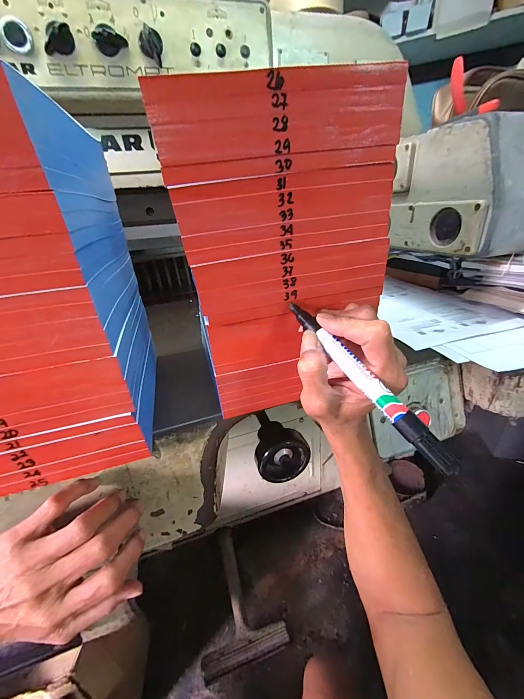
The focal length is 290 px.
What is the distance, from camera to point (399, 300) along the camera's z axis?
563 millimetres

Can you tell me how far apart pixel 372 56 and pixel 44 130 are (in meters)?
0.747

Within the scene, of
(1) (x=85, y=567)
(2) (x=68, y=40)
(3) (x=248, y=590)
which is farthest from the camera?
(3) (x=248, y=590)

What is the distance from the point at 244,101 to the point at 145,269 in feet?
1.309

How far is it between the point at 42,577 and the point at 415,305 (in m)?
0.600

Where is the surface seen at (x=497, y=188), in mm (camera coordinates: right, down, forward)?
(291, -199, 353)

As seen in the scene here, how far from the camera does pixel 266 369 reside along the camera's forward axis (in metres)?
0.280

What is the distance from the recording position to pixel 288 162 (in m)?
0.192

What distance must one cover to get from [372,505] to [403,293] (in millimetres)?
458

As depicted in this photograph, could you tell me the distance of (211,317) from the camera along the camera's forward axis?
0.759 ft

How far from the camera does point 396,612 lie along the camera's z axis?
0.960ft

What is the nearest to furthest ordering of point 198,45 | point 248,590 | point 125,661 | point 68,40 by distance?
point 68,40 < point 198,45 < point 125,661 < point 248,590

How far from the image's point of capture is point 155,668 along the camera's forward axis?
0.748 m

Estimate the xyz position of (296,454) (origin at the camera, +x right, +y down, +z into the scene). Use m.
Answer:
(0.044, 0.136, 0.368)

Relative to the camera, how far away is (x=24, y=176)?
0.148 metres

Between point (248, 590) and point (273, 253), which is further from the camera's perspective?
point (248, 590)

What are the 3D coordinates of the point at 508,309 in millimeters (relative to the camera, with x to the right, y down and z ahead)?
(391, -64, 452)

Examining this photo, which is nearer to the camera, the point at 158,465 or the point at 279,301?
the point at 279,301

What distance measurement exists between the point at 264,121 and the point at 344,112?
5.4 cm

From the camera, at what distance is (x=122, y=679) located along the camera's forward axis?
637 mm

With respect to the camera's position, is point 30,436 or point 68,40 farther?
point 68,40

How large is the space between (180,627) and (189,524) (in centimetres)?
80.3

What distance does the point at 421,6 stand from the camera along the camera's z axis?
1172 mm
